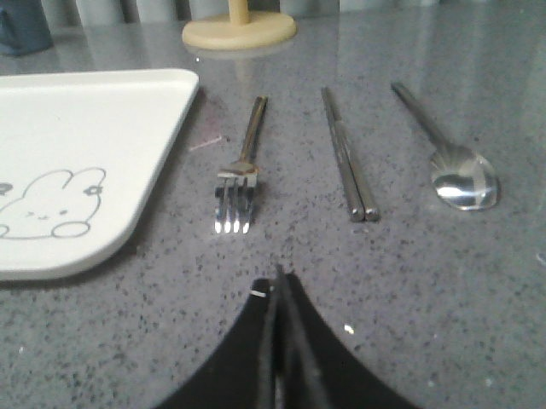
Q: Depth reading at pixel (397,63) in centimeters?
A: 42.5 centimetres
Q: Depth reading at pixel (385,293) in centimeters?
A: 18.2 centimetres
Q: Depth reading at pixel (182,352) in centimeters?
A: 16.5 centimetres
